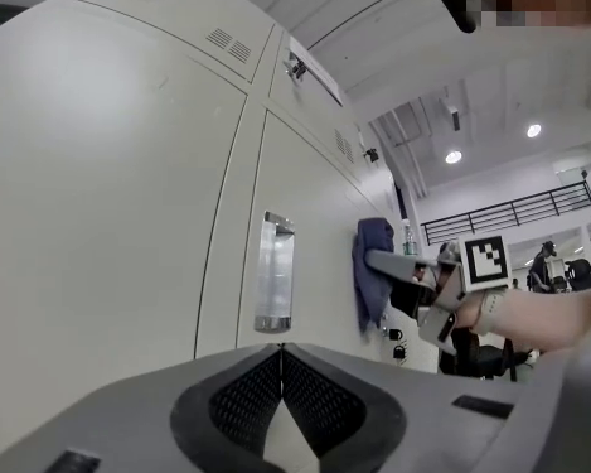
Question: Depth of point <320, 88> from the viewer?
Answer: Depth: 42 centimetres.

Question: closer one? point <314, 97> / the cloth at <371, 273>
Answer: The nearer one is the cloth at <371, 273>.

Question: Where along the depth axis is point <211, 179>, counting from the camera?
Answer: 14 centimetres, roughly.

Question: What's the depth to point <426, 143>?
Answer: That's 394 centimetres.

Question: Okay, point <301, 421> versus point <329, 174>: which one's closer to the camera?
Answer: point <301, 421>

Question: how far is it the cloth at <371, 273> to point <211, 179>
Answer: It's about 24 centimetres.

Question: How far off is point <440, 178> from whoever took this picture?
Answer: About 468 centimetres from the camera.

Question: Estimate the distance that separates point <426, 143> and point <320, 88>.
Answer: Estimated: 508 centimetres.

